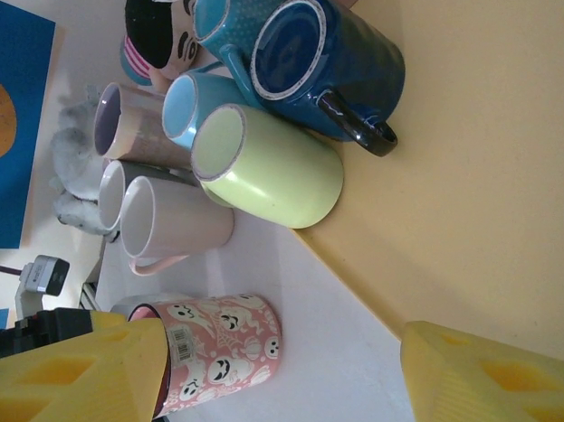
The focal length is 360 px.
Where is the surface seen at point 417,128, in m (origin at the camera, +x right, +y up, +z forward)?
(0.098, 0.060, 0.257)

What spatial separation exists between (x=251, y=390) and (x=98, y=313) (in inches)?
7.22

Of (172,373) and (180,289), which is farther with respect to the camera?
(180,289)

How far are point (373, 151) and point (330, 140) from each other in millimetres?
70

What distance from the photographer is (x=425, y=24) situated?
25.9 cm

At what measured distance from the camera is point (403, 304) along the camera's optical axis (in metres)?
0.253

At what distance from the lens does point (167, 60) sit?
1.485ft

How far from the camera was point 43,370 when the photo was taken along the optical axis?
0.068m

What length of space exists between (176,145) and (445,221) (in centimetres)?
31.2

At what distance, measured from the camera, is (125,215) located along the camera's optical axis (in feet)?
1.219

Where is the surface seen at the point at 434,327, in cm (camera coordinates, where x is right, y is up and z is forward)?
(3.6, -2.8, 8.5)

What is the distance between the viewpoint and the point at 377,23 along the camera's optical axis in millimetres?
289

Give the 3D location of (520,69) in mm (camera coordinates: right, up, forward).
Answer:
(144, 86, 213)

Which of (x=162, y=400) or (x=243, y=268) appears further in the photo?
(x=243, y=268)

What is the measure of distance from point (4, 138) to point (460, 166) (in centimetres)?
69.9

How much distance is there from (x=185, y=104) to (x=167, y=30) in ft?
0.651

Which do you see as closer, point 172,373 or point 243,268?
point 172,373

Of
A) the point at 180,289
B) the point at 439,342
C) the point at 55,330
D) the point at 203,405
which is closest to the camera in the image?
the point at 439,342

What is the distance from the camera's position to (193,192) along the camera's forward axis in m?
0.363

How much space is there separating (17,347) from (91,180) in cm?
25.1

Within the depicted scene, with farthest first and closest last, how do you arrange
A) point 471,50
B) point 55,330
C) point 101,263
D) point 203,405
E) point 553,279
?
point 101,263 → point 203,405 → point 55,330 → point 471,50 → point 553,279

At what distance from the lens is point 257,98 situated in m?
0.262

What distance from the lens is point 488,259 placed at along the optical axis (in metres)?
0.217
